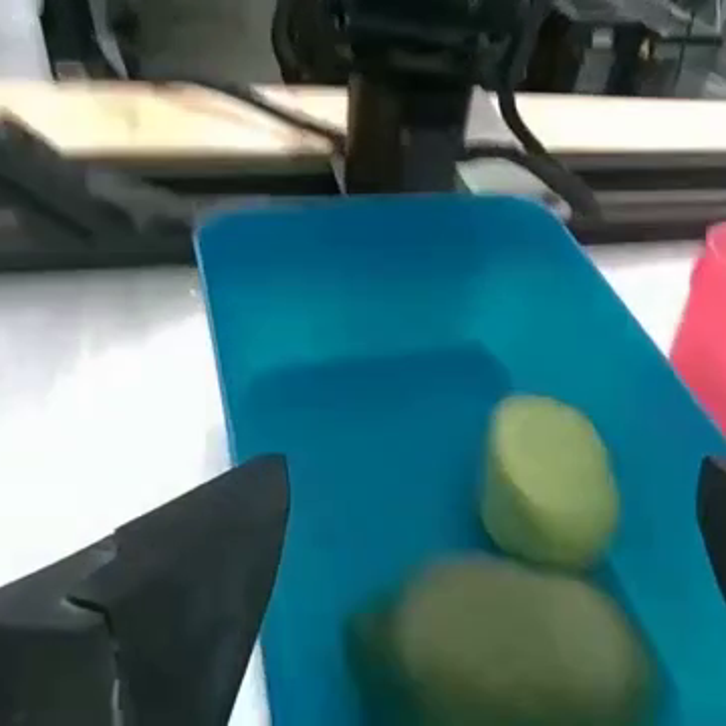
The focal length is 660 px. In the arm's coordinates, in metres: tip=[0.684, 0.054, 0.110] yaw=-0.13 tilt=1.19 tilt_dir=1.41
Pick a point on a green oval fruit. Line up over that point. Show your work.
Green oval fruit: at (549, 501)
Where the gripper would land: (459, 633)
Offset right in the picture: about 0.024 m
Offset up in the picture: about 0.036 m
Picture right, in the arm's axes = (cos(yaw), sin(yaw)) = (cos(-0.13), sin(-0.13)) = (0.992, -0.130)
Picture up, in the arm's axes = (-sin(yaw), cos(yaw)) = (0.130, 0.992)
Move = offset right * picture right + offset up * picture up = 0.024 * (0.992, -0.130) + 0.036 * (0.130, 0.992) = (0.028, 0.033) m
Goal = tip + move = (0.684, 0.054) + (0.028, 0.033) = (0.712, 0.087) m
Distance to move = sqrt(0.028^2 + 0.033^2) = 0.043 m
Lined up already (within 0.02 m)? 0.043 >= 0.02, so no
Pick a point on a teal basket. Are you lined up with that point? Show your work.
Teal basket: at (406, 305)
Where the gripper would land: (459, 633)
Offset right in the picture: about -0.016 m
Offset up in the picture: about 0.136 m
Picture right, in the arm's axes = (cos(yaw), sin(yaw)) = (cos(-0.13), sin(-0.13)) = (0.992, -0.130)
Picture up, in the arm's axes = (-sin(yaw), cos(yaw)) = (0.130, 0.992)
Move = offset right * picture right + offset up * picture up = -0.016 * (0.992, -0.130) + 0.136 * (0.130, 0.992) = (0.002, 0.137) m
Goal = tip + move = (0.684, 0.054) + (0.002, 0.137) = (0.686, 0.191) m
Distance to move = sqrt(0.002^2 + 0.137^2) = 0.137 m
Lined up (within 0.02 m)? 0.137 >= 0.02, so no
